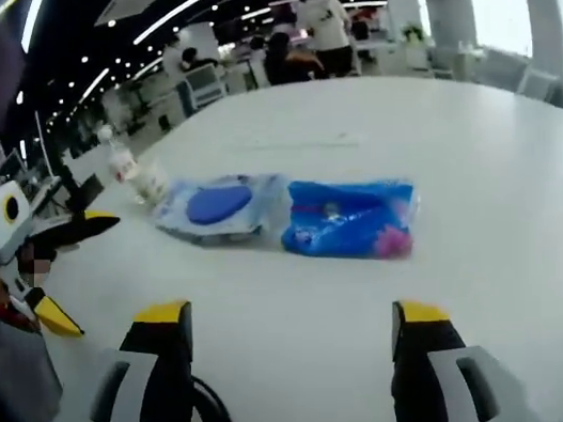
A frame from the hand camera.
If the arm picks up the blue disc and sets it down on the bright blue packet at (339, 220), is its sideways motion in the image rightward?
yes
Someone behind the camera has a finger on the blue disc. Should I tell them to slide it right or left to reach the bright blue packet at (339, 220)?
right
